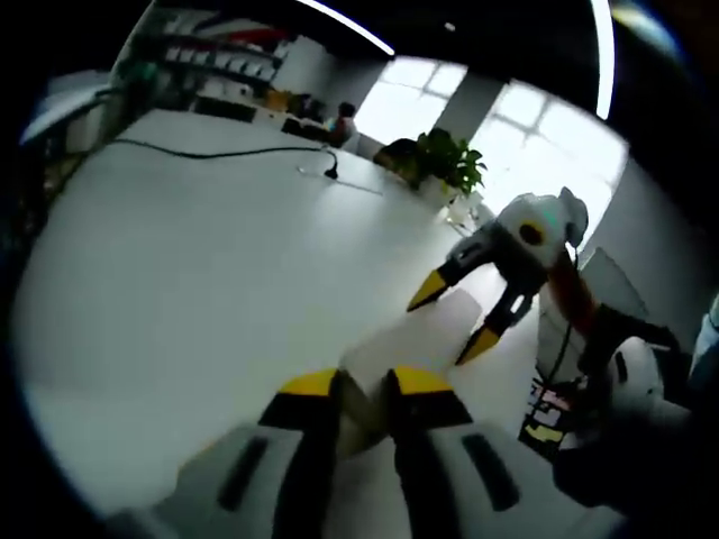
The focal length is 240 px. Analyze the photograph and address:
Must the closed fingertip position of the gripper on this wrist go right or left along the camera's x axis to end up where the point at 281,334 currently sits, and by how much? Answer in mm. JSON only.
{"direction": "left", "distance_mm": 56}

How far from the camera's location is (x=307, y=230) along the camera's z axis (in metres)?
0.282

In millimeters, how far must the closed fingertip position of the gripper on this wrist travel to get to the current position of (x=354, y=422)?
39

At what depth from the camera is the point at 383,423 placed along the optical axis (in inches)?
3.96

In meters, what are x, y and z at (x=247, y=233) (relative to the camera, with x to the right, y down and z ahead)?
(-0.122, -0.034, 0.217)

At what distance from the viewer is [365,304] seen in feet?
0.727

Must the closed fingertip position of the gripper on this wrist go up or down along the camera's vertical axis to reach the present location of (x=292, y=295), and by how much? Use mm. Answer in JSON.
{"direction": "up", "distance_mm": 26}

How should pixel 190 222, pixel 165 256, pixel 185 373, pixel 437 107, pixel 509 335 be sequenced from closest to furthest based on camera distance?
1. pixel 185 373
2. pixel 165 256
3. pixel 190 222
4. pixel 509 335
5. pixel 437 107

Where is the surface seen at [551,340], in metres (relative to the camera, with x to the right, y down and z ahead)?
(2.081, 0.846, 1.951)

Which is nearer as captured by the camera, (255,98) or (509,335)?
(509,335)

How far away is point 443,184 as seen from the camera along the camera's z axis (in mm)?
953

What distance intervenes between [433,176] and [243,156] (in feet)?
2.748

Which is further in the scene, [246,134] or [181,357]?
[246,134]

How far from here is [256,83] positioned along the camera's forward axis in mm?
2975

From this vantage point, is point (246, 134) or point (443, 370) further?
point (246, 134)

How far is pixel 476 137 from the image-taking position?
2300mm

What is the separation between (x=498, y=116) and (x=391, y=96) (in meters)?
1.807

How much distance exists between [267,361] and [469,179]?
3.642ft

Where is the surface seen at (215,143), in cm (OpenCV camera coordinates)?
(-34.1, -27.6, 39.3)

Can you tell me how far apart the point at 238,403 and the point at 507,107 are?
10.688 feet

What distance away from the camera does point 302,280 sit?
206 millimetres

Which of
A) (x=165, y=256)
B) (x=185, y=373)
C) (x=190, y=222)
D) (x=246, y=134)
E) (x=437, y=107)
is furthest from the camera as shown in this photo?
(x=437, y=107)

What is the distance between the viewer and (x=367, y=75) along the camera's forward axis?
3323mm

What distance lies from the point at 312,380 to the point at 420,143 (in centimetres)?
117.2

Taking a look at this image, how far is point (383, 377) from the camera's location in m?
0.122

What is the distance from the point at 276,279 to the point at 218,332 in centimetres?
7.6

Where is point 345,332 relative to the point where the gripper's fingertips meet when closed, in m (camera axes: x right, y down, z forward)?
(-0.014, 0.003, 0.056)
